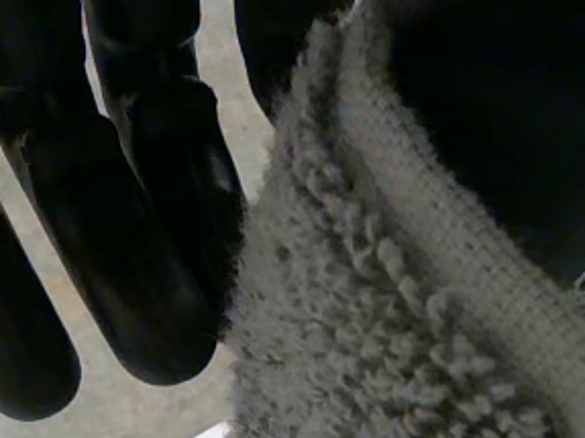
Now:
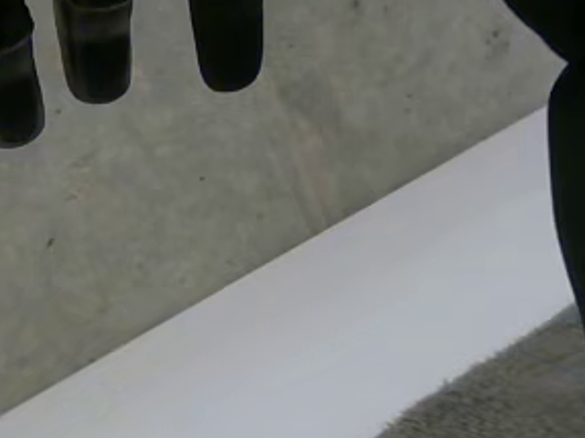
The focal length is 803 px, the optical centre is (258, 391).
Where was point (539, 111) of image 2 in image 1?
out of view
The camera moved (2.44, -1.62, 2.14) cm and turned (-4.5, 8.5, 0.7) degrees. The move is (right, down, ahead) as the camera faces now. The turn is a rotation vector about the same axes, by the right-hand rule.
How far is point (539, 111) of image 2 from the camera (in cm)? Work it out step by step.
In image 1: out of view, so can't triangulate
Estimated depth ≈ 72.4 cm
